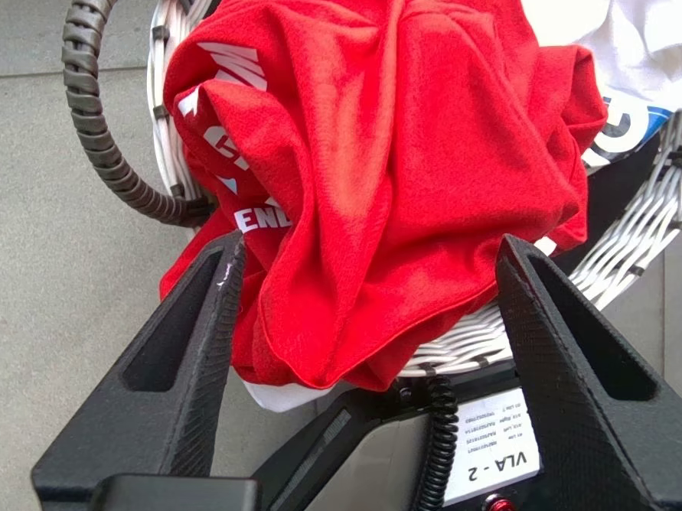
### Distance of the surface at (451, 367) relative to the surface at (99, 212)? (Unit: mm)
434

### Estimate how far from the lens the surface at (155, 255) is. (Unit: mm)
579

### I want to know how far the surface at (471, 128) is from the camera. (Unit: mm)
173

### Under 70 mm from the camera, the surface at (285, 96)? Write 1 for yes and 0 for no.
0

